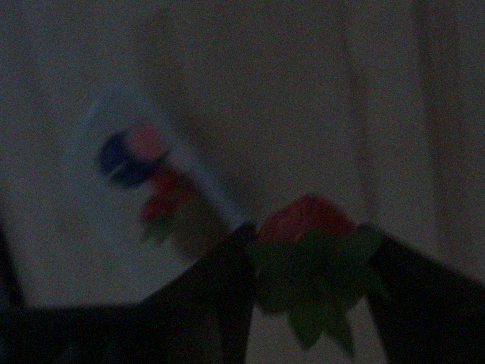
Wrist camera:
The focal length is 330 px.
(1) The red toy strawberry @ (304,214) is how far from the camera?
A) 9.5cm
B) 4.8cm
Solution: A)
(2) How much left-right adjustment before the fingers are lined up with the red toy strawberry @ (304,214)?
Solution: left 0.4cm
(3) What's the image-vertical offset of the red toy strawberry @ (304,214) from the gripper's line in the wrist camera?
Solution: up 1.5cm
